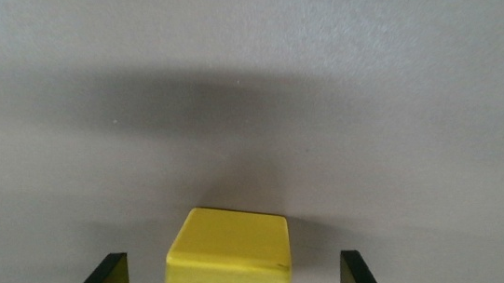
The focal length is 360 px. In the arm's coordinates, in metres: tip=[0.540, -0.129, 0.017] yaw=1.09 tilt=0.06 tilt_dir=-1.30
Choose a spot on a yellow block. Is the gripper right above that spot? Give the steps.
Yellow block: at (228, 275)
Where the gripper would land: (234, 258)
Offset right in the picture ~ 0.000 m
Offset up in the picture ~ 0.007 m (measured parallel to the ground, though from here the point appears below the landing spot)
Picture right, in the arm's axes = (cos(yaw), sin(yaw)) = (cos(1.09), sin(1.09)) = (0.462, 0.887)
Picture up, in the arm's axes = (-sin(yaw), cos(yaw)) = (-0.887, 0.462)
Move = offset right * picture right + offset up * picture up = 0.000 * (0.462, 0.887) + 0.007 * (-0.887, 0.462) = (-0.006, 0.003) m
Goal = tip + move = (0.540, -0.129) + (-0.006, 0.003) = (0.534, -0.126) m
Length of the move = sqrt((-0.006)**2 + 0.003**2) = 0.007 m
Lined up (within 0.02 m)? 0.007 < 0.02, so yes
